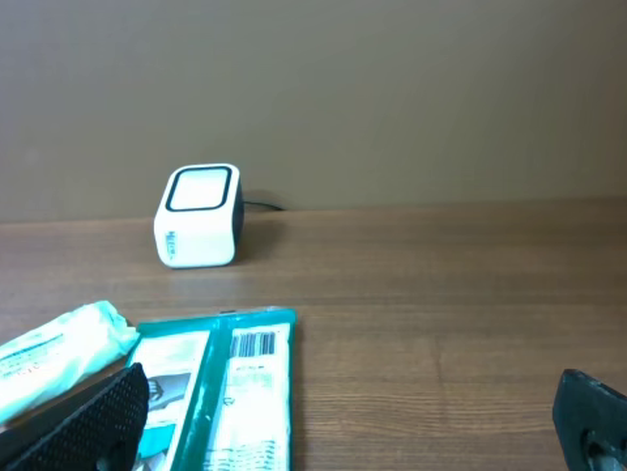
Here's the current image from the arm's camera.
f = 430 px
<question>Suppose a light puff of air blows the green packet located at 214,359 slightly toward the camera's left. Do the green packet located at 214,359 and the pale pouch end up closer together or further apart?
A: further apart B: closer together</question>
<answer>B</answer>
<question>Could a small leftward step, from the camera's view, help line the gripper up with the pale pouch?
A: yes B: no</question>
<answer>A</answer>
<question>Would the test x < width / 2 evaluate to true for the green packet located at 214,359?
A: no B: yes</question>
<answer>B</answer>
